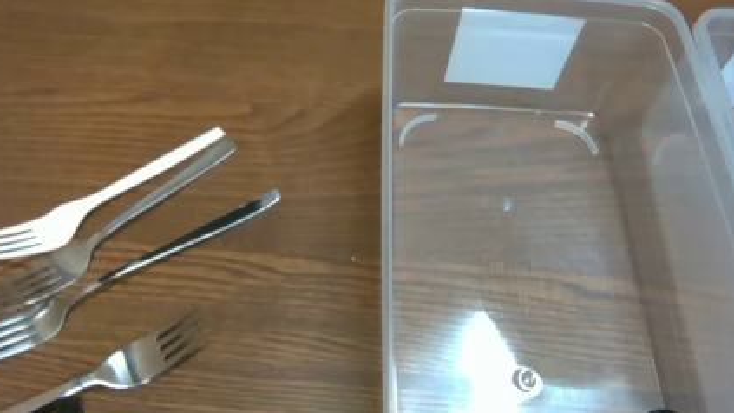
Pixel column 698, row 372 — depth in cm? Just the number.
33.0
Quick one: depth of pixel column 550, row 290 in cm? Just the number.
35.5
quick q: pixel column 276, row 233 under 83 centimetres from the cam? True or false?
True.
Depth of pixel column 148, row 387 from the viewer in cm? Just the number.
31.0
